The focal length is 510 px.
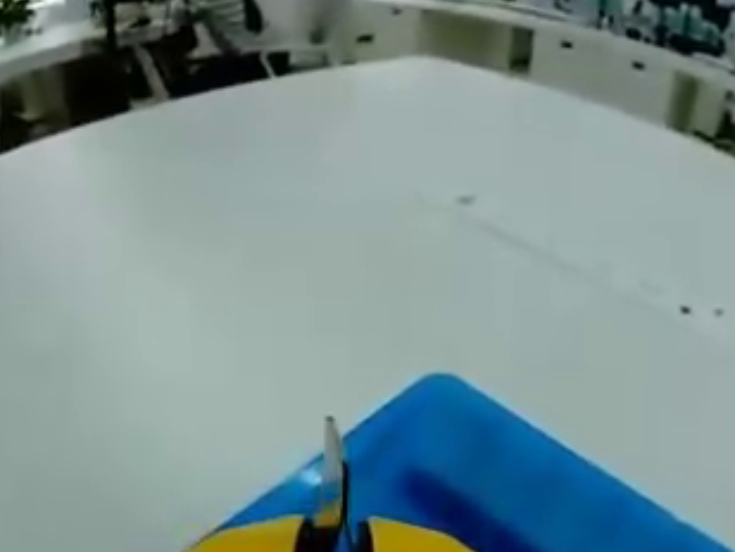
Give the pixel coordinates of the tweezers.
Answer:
(331, 488)

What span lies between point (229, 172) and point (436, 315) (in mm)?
257

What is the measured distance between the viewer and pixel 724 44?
3658mm

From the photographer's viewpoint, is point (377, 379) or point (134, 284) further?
point (134, 284)

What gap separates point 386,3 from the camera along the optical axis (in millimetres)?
2831

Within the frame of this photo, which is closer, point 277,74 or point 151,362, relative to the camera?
point 151,362

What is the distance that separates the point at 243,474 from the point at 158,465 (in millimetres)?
38

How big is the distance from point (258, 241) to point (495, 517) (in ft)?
0.806

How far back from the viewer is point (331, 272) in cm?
32.1

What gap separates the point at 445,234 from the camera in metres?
0.369

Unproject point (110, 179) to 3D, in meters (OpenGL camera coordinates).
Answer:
(-0.244, 0.093, -0.430)

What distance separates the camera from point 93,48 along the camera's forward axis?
158.7cm

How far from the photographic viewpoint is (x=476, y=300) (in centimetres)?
30.4

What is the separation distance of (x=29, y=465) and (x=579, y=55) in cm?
262.1

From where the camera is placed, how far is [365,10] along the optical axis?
116.47 inches

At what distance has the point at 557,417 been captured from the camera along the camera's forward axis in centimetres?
22.9

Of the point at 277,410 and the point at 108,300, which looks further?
the point at 108,300

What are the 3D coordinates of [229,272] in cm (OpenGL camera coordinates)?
(-8.8, 0.2, -31.4)
